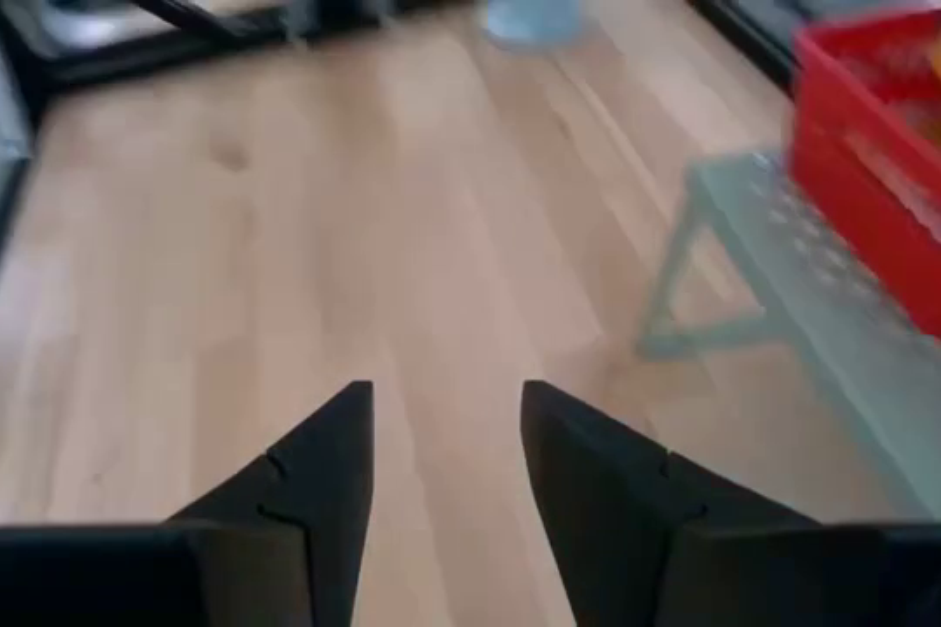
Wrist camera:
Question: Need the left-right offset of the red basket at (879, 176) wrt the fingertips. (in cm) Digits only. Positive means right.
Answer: 14.3

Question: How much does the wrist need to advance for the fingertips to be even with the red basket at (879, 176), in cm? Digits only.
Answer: 9.0

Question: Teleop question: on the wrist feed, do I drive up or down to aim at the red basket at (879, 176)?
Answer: up

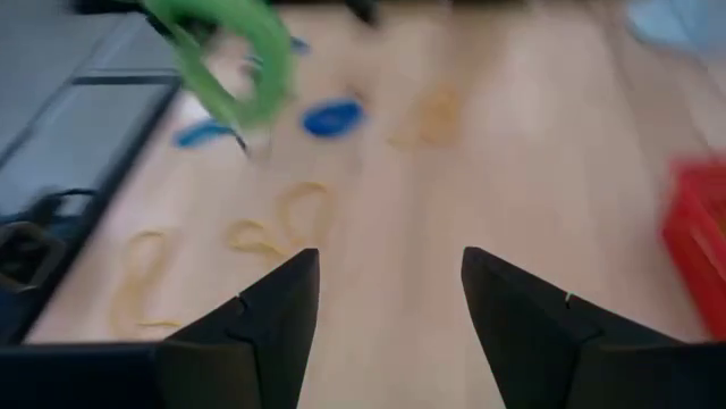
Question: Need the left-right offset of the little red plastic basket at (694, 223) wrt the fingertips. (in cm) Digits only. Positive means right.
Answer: 19.3

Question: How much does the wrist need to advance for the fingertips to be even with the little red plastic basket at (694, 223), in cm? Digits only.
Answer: 11.0

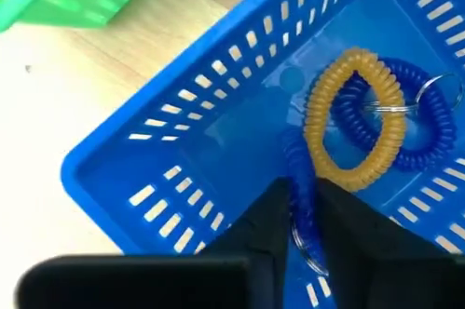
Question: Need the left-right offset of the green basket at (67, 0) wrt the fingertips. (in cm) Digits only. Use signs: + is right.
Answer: -7.8

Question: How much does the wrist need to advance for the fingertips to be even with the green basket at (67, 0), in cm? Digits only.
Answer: 1.1

